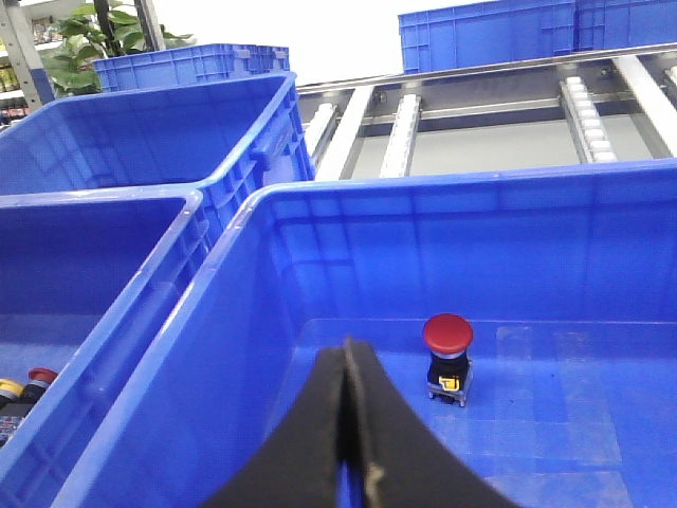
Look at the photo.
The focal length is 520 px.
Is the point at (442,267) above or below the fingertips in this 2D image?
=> above
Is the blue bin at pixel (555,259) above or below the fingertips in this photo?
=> above
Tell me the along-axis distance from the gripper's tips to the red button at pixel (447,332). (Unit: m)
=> 0.26
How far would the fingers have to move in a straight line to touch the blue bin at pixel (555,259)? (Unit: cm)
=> 38
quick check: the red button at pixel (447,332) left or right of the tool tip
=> right
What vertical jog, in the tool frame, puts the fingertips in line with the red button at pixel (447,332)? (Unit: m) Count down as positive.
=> 0.14
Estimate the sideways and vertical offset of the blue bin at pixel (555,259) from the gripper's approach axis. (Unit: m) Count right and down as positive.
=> (0.18, 0.10)
